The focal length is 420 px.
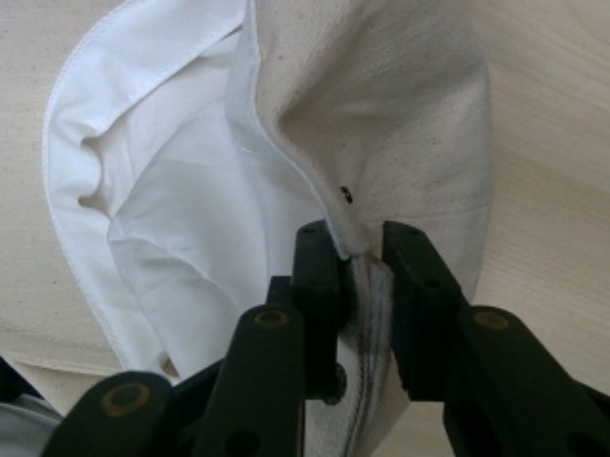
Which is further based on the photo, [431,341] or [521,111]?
[521,111]

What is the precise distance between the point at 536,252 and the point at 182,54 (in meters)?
0.167

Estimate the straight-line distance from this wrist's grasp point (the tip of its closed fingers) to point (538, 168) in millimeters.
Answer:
98

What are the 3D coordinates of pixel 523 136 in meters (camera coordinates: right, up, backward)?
(0.086, 0.036, -0.159)

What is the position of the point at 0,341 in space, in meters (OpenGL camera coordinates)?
(-0.155, -0.058, -0.216)

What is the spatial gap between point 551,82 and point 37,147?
0.736 feet

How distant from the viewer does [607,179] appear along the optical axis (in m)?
0.157

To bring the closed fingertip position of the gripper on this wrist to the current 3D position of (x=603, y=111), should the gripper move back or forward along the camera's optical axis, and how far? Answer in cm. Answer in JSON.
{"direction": "forward", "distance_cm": 4.0}

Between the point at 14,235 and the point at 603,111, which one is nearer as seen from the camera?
the point at 603,111

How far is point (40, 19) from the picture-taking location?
185mm

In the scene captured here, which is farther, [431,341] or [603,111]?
[603,111]

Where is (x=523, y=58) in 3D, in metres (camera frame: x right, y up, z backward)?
(0.083, 0.065, -0.152)

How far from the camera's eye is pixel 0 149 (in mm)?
202

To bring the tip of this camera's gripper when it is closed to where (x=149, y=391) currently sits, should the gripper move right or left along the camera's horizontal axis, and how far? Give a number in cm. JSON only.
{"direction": "left", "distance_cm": 3.5}

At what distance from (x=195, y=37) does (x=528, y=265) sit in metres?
0.166

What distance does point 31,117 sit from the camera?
0.195m

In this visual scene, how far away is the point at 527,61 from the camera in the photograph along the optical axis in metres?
0.153

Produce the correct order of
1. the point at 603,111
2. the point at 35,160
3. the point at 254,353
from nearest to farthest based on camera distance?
the point at 254,353, the point at 603,111, the point at 35,160

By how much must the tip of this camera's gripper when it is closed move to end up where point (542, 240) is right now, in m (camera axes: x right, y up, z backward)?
(0.085, 0.001, -0.055)

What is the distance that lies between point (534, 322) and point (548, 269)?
25mm

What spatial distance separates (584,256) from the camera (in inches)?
6.51

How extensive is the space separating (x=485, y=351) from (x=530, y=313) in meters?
0.135

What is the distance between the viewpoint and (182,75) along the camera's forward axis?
173 mm

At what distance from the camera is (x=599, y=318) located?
17.0 centimetres

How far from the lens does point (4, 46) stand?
0.191m

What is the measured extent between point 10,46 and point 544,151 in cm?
23.4

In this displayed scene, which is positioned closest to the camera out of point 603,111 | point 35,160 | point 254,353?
point 254,353
